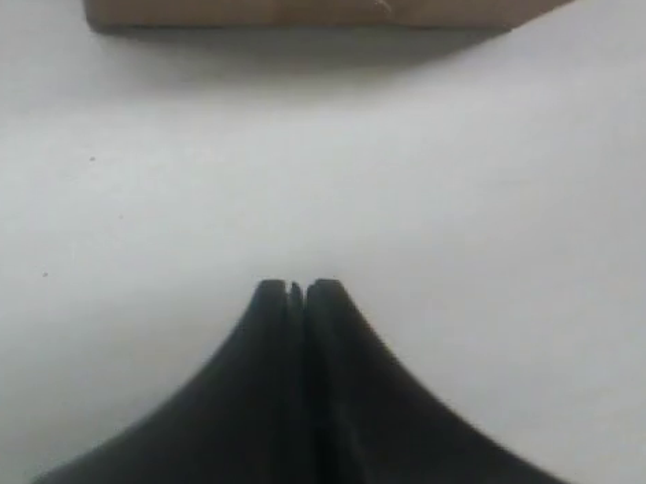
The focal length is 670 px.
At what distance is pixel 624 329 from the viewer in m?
0.344

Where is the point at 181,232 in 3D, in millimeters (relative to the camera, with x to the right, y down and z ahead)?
(-62, -4, 294)

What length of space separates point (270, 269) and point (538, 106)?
156mm

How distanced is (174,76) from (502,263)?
0.177 metres

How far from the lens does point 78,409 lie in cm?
28.5

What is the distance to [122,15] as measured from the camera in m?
0.266

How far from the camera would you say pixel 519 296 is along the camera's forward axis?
13.04 inches

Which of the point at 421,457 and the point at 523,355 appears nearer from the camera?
the point at 421,457

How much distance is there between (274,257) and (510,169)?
0.406 ft

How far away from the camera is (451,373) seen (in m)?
0.323

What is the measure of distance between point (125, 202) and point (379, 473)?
9.67 inches

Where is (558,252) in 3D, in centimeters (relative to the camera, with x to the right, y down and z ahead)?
(11.5, 0.5, 33.6)

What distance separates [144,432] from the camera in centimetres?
6.9

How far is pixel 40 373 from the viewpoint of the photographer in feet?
0.924

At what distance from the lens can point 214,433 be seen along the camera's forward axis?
0.228 ft

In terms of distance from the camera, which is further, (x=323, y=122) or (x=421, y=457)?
(x=323, y=122)

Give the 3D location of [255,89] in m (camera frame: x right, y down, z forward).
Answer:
(-0.031, -0.069, 0.301)

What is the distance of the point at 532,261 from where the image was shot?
1.093ft

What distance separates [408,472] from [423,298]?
25.9 cm

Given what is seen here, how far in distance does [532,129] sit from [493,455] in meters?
0.288
